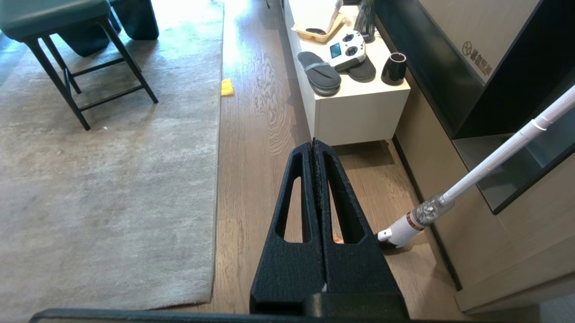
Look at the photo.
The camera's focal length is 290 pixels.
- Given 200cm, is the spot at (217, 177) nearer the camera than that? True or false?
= true
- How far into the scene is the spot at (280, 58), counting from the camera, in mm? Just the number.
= 1968
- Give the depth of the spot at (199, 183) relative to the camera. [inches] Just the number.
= 54
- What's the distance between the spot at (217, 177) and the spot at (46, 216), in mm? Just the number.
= 775
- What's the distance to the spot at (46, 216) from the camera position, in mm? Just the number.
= 1295
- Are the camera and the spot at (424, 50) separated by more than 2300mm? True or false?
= false
